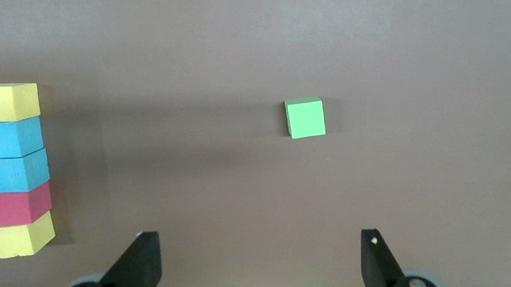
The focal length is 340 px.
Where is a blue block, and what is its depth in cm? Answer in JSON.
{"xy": [20, 137], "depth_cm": 57.0}
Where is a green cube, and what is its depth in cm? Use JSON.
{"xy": [304, 112], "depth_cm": 57.8}
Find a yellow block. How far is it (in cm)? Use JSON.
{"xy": [24, 240], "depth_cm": 59.8}
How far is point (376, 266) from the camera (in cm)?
12.4
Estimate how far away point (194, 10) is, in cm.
59.6
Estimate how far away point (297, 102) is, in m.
0.586
